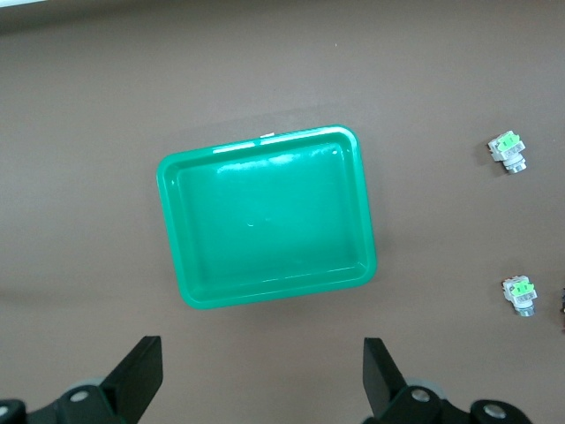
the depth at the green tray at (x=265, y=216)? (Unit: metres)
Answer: 0.589m
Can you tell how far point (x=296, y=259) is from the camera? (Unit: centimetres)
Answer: 59.8cm
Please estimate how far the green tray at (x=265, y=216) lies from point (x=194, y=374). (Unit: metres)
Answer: 0.326m
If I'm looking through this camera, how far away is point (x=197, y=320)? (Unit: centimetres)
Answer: 62.0cm
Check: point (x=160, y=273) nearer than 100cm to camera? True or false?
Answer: True
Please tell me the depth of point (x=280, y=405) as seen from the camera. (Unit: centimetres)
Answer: 63.5cm
